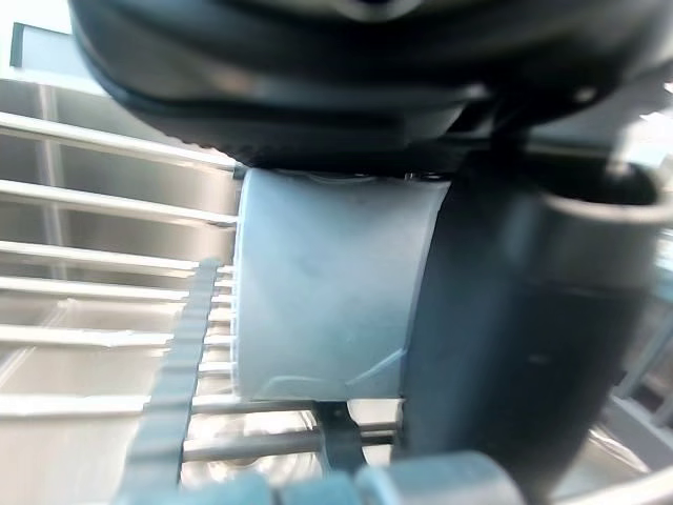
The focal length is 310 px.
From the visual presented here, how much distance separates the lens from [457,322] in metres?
0.056

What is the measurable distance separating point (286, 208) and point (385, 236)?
2.5cm

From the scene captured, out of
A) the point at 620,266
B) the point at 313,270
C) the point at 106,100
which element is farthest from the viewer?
the point at 106,100

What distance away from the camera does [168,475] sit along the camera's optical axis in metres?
0.062

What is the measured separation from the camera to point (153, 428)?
70mm

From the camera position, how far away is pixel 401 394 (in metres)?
0.075

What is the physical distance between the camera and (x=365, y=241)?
7.5 centimetres

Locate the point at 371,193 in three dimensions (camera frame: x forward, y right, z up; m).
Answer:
(0.076, 0.005, 0.019)

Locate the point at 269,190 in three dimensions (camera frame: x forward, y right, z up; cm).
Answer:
(7.6, -2.0, 1.9)

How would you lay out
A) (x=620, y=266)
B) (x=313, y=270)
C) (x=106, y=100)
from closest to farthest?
(x=620, y=266) < (x=313, y=270) < (x=106, y=100)

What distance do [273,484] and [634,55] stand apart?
76mm

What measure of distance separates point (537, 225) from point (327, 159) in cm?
4.3

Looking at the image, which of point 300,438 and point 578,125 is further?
point 300,438

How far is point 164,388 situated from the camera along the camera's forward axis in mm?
78

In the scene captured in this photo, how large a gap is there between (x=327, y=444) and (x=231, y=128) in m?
0.077

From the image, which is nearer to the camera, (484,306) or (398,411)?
(484,306)

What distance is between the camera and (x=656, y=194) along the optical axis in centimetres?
4.6

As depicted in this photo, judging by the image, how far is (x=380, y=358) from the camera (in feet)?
0.247

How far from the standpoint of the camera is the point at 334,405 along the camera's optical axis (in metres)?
0.087

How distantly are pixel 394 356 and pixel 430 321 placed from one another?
16 mm

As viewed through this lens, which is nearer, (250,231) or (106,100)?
(250,231)

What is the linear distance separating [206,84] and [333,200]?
1.43 inches

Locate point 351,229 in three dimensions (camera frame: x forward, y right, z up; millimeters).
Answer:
(75, 0, 10)
